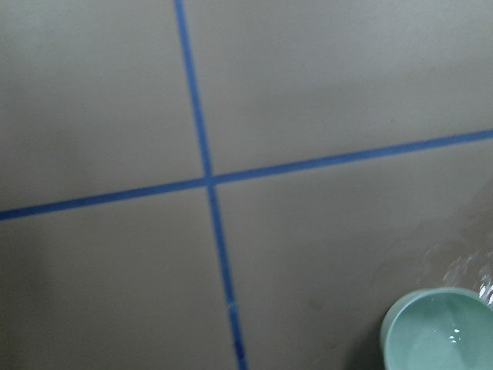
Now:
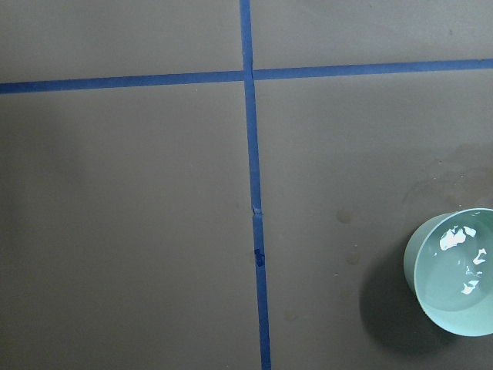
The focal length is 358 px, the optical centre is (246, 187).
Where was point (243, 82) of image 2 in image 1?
[205, 188]
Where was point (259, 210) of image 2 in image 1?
[233, 304]
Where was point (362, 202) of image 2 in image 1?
[331, 287]
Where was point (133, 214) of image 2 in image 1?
[115, 321]
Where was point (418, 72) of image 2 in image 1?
[368, 159]
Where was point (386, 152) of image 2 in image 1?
[348, 237]
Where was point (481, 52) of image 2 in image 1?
[425, 134]
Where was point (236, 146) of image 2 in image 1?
[205, 246]
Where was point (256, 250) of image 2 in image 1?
[235, 344]
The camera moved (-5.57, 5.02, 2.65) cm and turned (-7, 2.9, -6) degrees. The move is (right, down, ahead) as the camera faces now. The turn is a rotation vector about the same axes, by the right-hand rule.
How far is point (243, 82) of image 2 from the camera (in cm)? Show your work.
Match in image 1: (205, 188)
Lens distortion: small
Without the rotation = (205, 188) rotated by (7, -2.9, 6) degrees = (189, 139)
Parallax in y = 139 - 82 = 57 px
Pixels from centre = 139 - 187 = -48 px
Depth = (focal length × move down - pixels from centre × move ahead) / parallax = (358 × 5.02 - (-48) × 2.65) / 57 = (1797.16 - (-127.2)) / 57 = 1924.36 / 57 = 33.8 cm
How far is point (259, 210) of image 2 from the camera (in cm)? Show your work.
Match in image 1: (233, 304)
Lens distortion: small
Without the rotation = (233, 304) rotated by (7, -2.9, 6) degrees = (206, 255)
Parallax in x = 206 - 259 = -53 px
Pixels from centre = 206 - 246 = -40 px
Depth = (focal length × move right - pixels from centre × move ahead) / parallax = (358 × (-5.57) - (-40) × 2.65) / (-53) = (-1994.06 - (-106)) / (-53) = -1888.06 / (-53) = 35.6 cm
